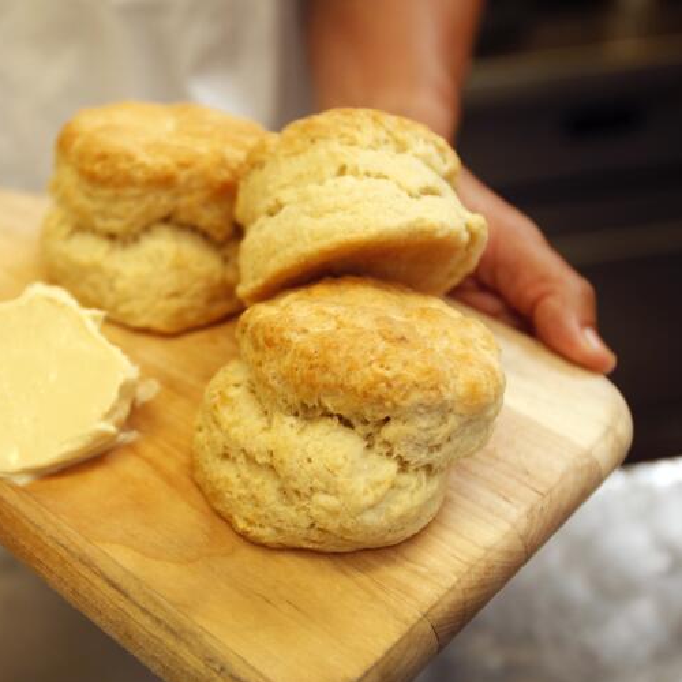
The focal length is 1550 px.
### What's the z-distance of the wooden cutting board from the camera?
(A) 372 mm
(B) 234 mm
A

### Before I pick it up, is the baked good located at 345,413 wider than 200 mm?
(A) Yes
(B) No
B

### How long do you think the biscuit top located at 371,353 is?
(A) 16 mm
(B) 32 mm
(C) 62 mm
C

